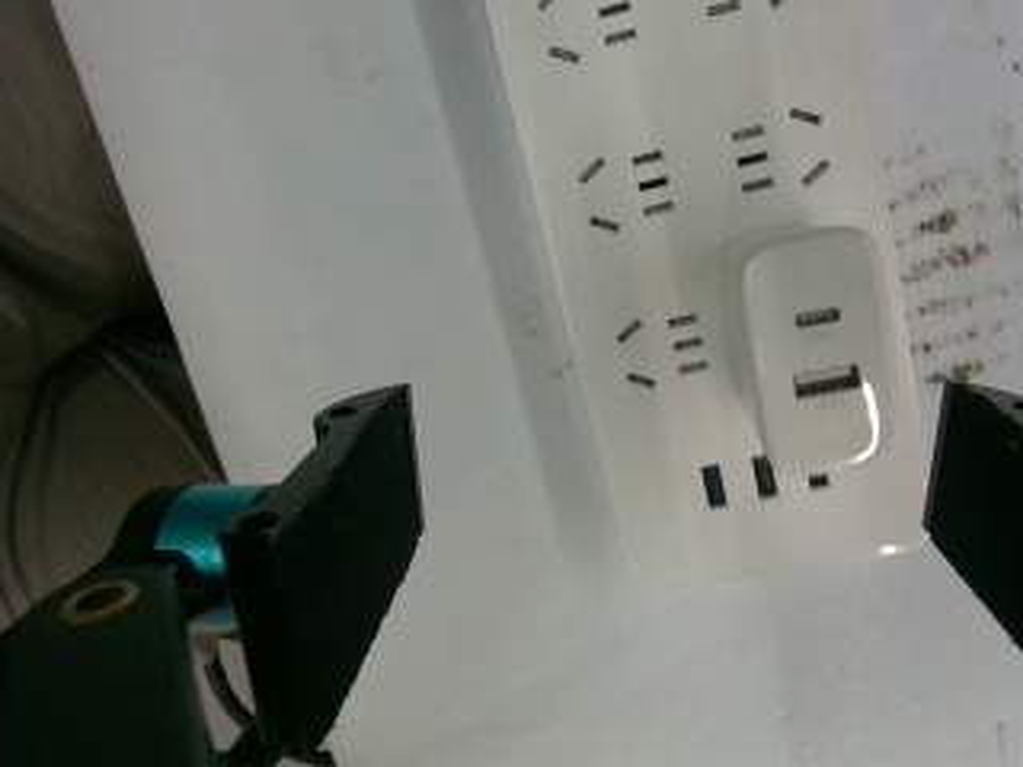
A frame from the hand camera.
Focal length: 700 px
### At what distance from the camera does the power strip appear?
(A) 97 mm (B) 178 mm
B

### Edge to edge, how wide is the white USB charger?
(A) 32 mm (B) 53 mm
A

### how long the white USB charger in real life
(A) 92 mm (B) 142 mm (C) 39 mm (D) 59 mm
D

